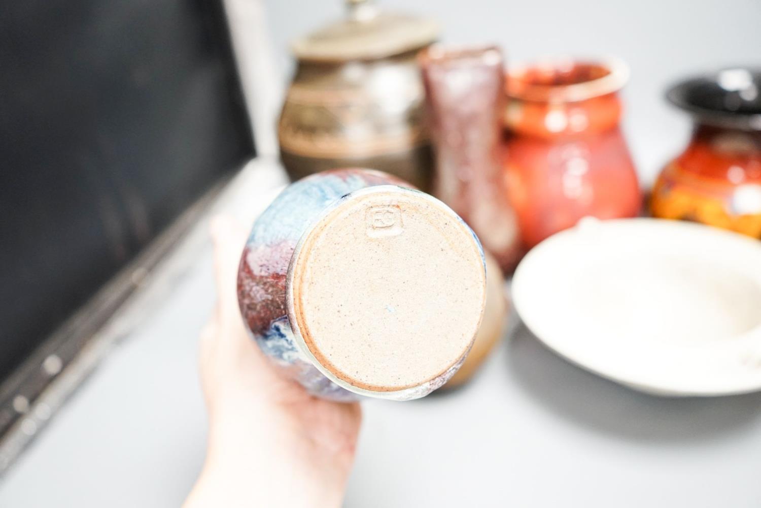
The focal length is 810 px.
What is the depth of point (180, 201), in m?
0.78
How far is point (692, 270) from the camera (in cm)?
57.4
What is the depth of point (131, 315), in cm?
67.1
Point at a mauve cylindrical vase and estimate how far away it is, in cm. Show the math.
Position in the image: (470, 141)
Opposite edges: (452, 49), (504, 270)
Size in pixels = √((504 − 452)² + (270 − 49)²) = 227 px
Real size ≈ 16.7 cm
Distance from the camera = focal length × real size / size in pixels = 810 × 16.7 / 227 = 59.6 cm
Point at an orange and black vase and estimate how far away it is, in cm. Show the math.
Position in the image: (567, 146)
Opposite edges: (567, 60), (568, 226)
Size in pixels = √((568 − 567)² + (226 − 60)²) = 166 px
Real size ≈ 12.7 cm
Distance from the camera = focal length × real size / size in pixels = 810 × 12.7 / 166 = 62.0 cm
